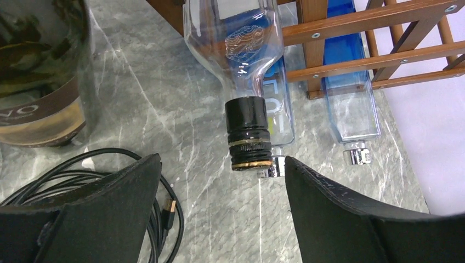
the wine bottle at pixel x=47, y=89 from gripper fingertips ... 9.5 cm
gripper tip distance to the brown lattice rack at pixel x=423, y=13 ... 20.5 cm
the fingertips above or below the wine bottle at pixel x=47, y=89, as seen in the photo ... below
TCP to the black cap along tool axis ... 1.2 cm
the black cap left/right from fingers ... right: 1.7 cm
